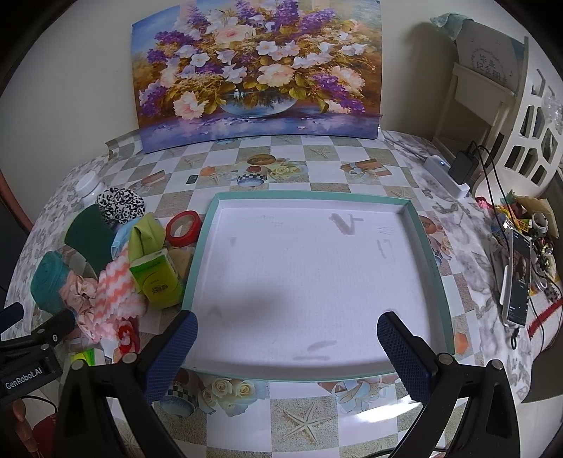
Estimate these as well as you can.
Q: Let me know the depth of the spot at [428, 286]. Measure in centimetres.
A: 22.9
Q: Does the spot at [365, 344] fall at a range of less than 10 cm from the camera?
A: no
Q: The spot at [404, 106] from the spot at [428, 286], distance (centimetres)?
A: 51.6
